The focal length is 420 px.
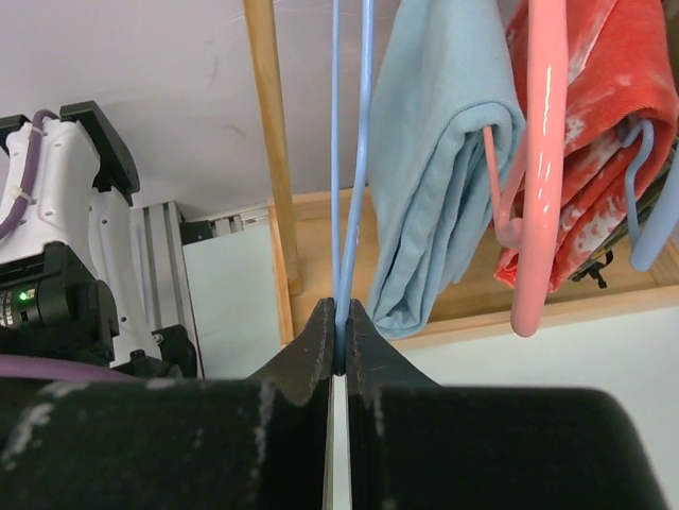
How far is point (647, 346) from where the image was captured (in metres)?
0.567

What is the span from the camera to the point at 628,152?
0.818ft

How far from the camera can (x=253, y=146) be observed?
603 millimetres

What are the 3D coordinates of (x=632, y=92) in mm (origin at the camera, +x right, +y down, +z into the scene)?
(150, -86, 214)

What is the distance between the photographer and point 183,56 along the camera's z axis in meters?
0.472

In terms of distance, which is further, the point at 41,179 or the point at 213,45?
the point at 213,45

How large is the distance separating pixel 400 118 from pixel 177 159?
0.368m

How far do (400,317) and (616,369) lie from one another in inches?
14.35

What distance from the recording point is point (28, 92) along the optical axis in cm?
46.6

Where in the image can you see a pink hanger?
(539,159)

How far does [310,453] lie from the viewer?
5.6cm

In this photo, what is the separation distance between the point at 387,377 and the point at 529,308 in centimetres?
8.8

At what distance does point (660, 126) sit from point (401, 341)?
359 mm

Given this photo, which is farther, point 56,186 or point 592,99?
point 56,186

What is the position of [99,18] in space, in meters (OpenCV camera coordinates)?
(-0.251, -0.245, 0.420)

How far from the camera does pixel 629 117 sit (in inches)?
9.11

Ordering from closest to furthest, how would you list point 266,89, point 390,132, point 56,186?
1. point 266,89
2. point 56,186
3. point 390,132

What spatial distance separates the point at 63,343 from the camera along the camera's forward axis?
0.253 metres
